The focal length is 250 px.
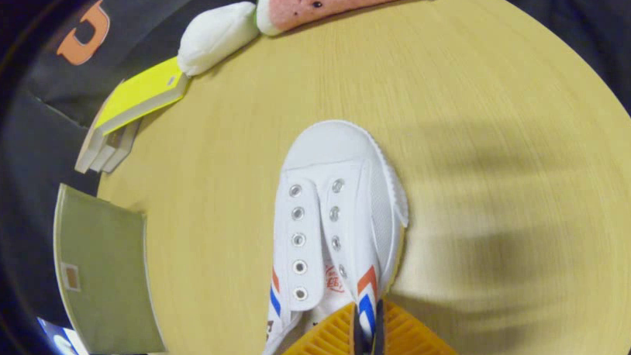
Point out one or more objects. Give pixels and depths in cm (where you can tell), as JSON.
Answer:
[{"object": "yellow cover", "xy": [134, 107]}, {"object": "flat olive-green book", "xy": [103, 270]}, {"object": "white canvas shoe", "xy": [336, 219], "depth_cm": 14.2}, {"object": "white plush toy", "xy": [217, 37]}]

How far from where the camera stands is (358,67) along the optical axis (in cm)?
23.4

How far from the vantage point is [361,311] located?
11.1 centimetres

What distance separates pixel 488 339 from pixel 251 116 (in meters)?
0.331

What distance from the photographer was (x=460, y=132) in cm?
16.0

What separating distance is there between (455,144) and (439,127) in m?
0.021

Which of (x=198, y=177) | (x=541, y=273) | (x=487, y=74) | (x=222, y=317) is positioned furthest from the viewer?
(x=198, y=177)

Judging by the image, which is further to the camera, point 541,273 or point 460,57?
point 460,57

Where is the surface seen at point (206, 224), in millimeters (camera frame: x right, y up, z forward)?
(-122, -54, 252)

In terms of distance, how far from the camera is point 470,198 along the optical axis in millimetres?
140

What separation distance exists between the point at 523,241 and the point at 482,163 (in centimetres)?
6.9

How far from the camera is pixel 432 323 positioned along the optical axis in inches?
4.74

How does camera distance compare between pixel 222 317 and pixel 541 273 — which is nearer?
pixel 541 273

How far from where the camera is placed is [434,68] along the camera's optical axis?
0.629ft

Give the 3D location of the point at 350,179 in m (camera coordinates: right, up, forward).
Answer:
(0.021, -0.001, 0.148)

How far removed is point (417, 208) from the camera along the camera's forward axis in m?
0.156

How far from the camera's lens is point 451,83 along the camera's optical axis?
7.02 inches

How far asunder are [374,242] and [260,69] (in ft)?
1.072
